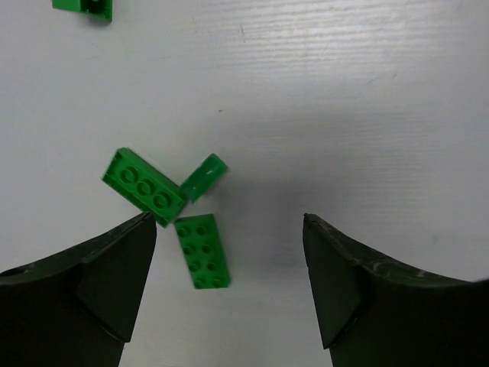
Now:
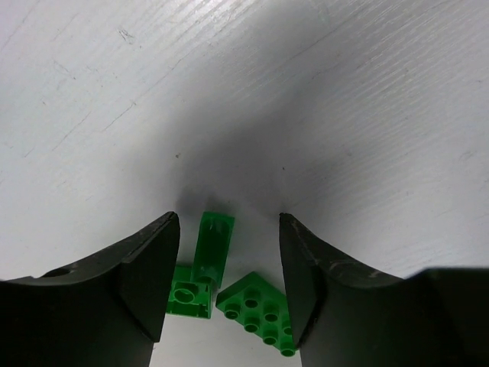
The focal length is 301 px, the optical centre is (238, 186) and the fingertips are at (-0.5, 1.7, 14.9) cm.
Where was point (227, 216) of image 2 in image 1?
[224, 165]
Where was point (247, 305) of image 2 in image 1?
[197, 231]
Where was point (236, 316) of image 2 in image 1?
[183, 235]
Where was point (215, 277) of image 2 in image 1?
[193, 196]
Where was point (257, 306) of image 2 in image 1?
[202, 235]
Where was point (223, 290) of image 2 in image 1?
[185, 217]
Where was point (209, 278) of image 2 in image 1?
[187, 197]
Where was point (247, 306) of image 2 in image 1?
[195, 232]
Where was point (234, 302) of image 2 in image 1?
[188, 226]
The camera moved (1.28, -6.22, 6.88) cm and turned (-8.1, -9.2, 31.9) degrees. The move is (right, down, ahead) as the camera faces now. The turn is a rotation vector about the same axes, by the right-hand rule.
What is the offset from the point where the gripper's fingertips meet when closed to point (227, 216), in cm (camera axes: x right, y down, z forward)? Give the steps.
In image 1: (224, 165)
Lens distortion: small
Corrected for the turn = (224, 165) rotated by (8.1, 9.2, -31.9) degrees = (249, 121)
Disparity in y = 121 − 216 = -95 px
Pixels from centre = 121 − 186 = -65 px
Depth = (focal length × move down − pixels from centre × move ahead) ÷ disparity = (301 × (-6.22) − (-65) × 6.88) ÷ (-95) = (-1872.22 − (-447.2)) ÷ (-95) = -1425.02 ÷ (-95) = 15.0 cm
Right of the camera = (x − centre x) × depth ÷ focal length = (227 − 238) × 15.0 ÷ 301 = -0.5 cm
Down from the camera = (y − centre y) × depth ÷ focal length = (216 − 186) × 15.0 ÷ 301 = 1.5 cm
Offset = (right, down, depth) − fingertips = (-0.5, 1.5, 15.0) − (-0.5, 1.7, 14.9) = (0.0, -0.2, 0.1) cm
Between the fingers? yes
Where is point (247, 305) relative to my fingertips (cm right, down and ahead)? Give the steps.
In image 1: (197, 231)
Lens distortion: small
Corrected for the turn = (197, 231) rotated by (8.1, 9.2, -31.9) degrees = (261, 192)
Disparity in y = 192 − 305 = -113 px
Pixels from centre = 192 − 186 = 6 px
Depth = (focal length × move down − pixels from centre × move ahead) ÷ disparity = (301 × (-6.22) − 6 × 6.88) ÷ (-113) = (-1872.22 − 41.28) ÷ (-113) = -1913.5 ÷ (-113) = 16.9 cm
Right of the camera = (x − centre x) × depth ÷ focal length = (247 − 238) × 16.9 ÷ 301 = 0.5 cm
Down from the camera = (y − centre y) × depth ÷ focal length = (305 − 186) × 16.9 ÷ 301 = 6.7 cm
Offset = (right, down, depth) − fingertips = (0.5, 6.7, 16.9) − (-0.5, 1.7, 14.9) = (1.0, 5.0, 2.0) cm
Between the fingers? no
